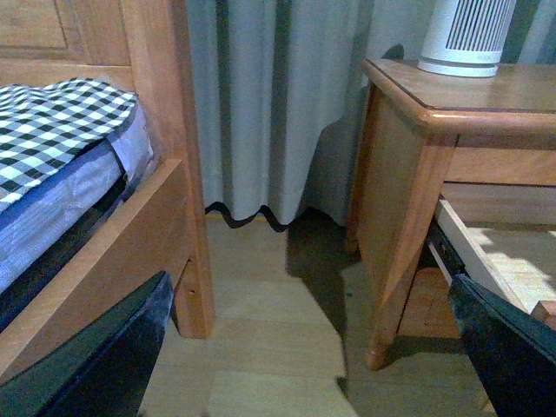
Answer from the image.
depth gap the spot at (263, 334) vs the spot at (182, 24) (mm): 277
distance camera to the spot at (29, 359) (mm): 197
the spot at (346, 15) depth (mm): 718
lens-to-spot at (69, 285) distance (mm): 246
